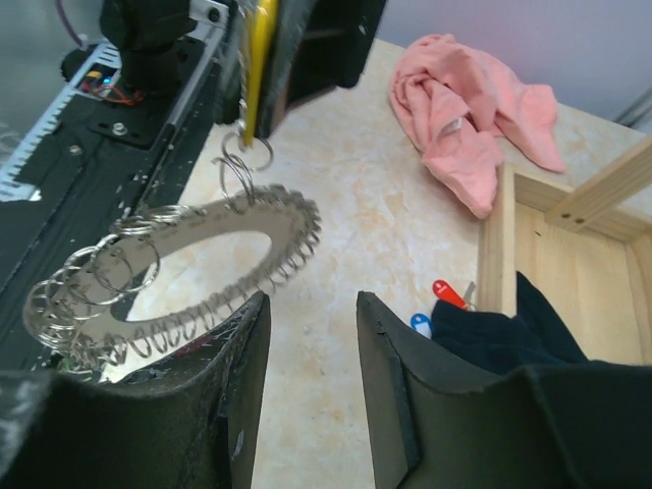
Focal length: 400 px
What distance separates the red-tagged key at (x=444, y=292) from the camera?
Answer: 17.9 inches from the camera.
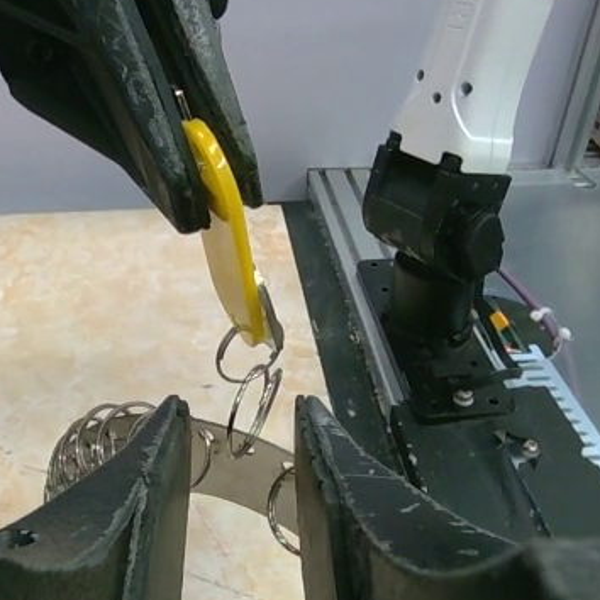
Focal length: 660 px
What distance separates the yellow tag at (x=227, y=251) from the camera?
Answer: 4.6 inches from the camera.
